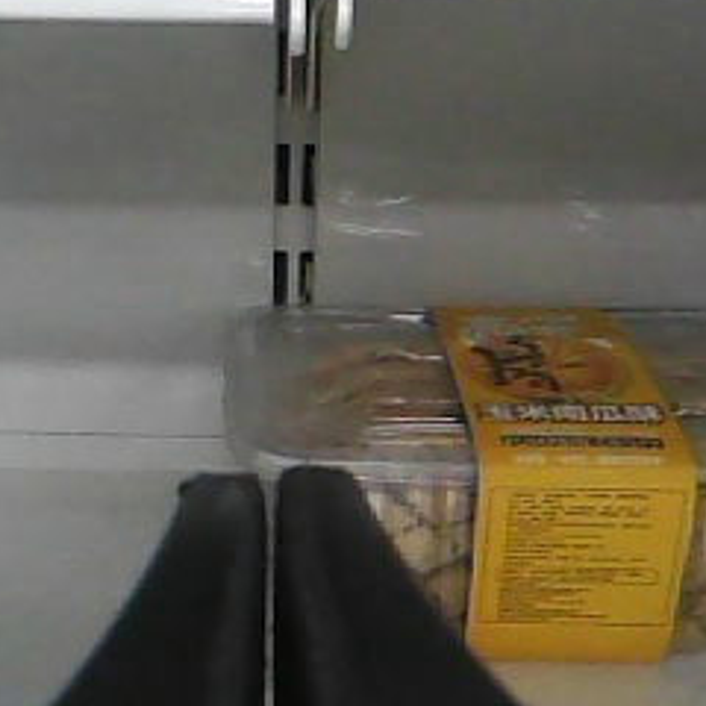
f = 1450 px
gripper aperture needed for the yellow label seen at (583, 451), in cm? 7.1 centimetres.
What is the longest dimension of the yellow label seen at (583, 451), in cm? 14.3 centimetres.
